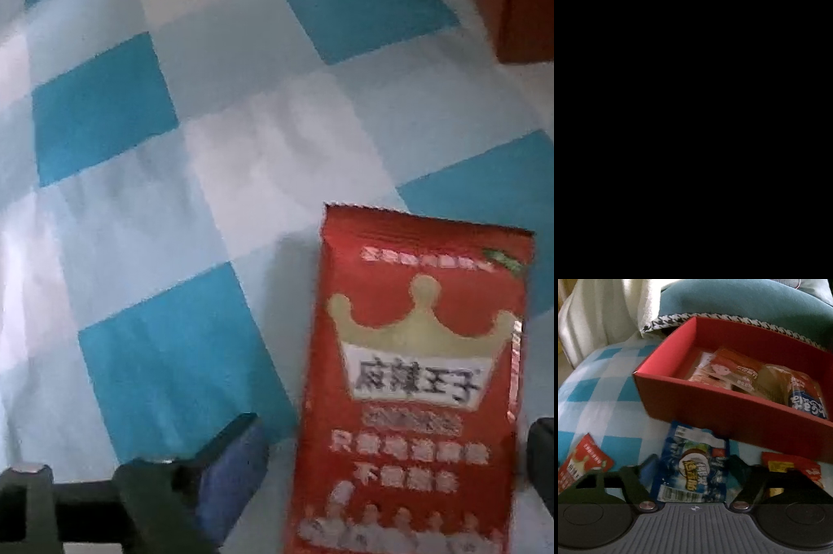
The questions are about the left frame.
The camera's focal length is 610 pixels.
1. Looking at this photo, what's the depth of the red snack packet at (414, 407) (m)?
Approx. 0.141 meters.
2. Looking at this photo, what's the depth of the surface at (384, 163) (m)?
Approx. 0.185 meters.
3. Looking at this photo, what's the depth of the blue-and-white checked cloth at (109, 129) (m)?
Approx. 0.210 meters.
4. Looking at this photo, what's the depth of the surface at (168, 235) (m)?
Approx. 0.189 meters.
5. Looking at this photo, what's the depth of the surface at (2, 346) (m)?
Approx. 0.185 meters.
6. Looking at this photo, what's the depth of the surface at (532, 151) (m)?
Approx. 0.178 meters.
